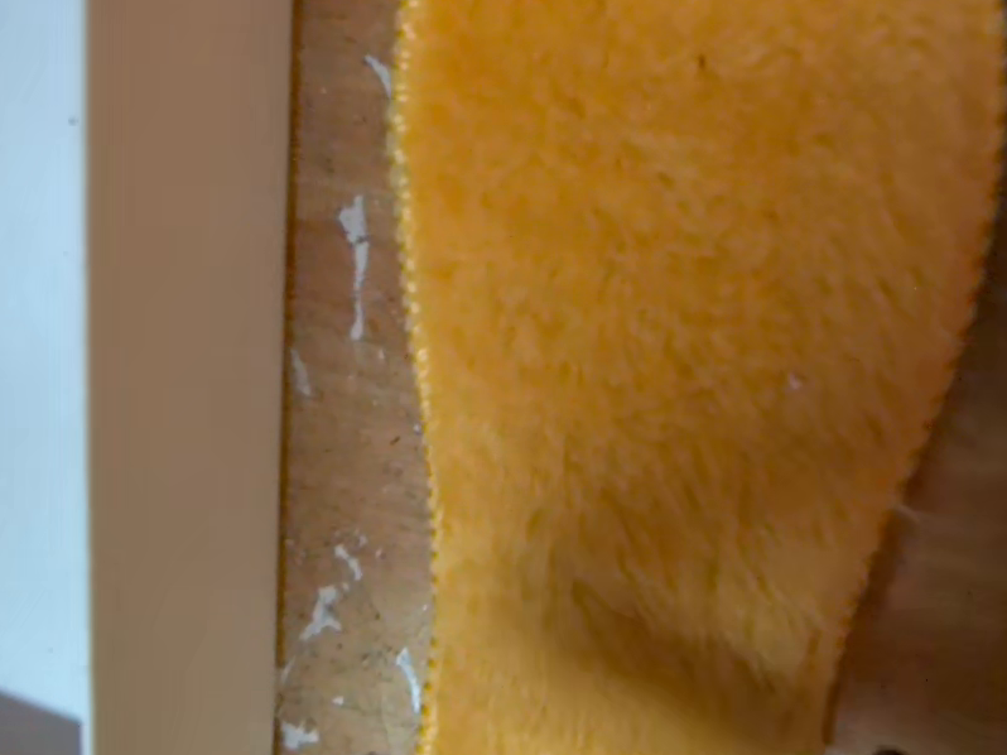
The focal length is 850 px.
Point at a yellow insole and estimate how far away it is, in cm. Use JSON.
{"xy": [687, 169], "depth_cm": 11.0}
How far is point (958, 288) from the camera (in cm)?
10.3
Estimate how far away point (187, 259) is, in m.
0.113
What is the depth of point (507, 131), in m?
0.116
